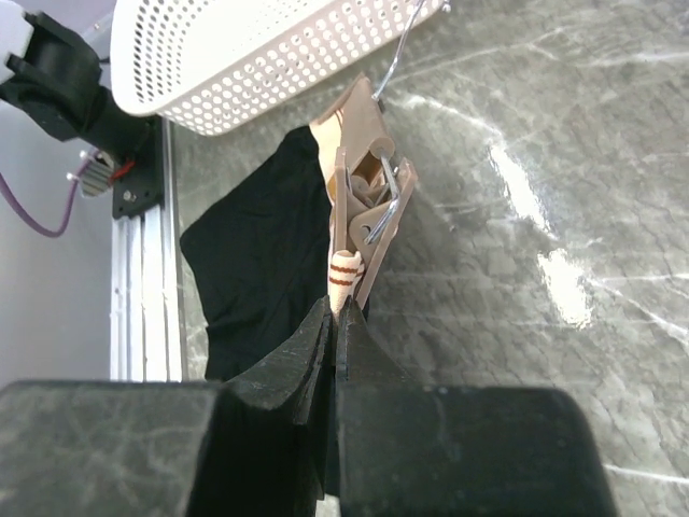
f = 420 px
Query: Verify: point (x=70, y=197) has smaller depth from the camera than point (x=591, y=418).
Result: no
Query: How far from the camera would you say point (x=121, y=193) is? Use millimetres.
Result: 476
Query: Give me the direct distance from point (x=128, y=307) to point (x=70, y=197). Use millimetres.
Result: 201
Query: Out of point (x=159, y=421) and point (x=359, y=142), which is closer in?
Result: point (x=159, y=421)
Query: Which is nearer to us in this shot, point (x=128, y=307) or point (x=670, y=154)?
Result: point (x=670, y=154)
Query: Let me check the distance from point (x=359, y=142) to point (x=670, y=154). Use millimetres.
Result: 211
Query: how far away is point (x=591, y=418) from point (x=121, y=193)
Use millimetres.
Result: 491
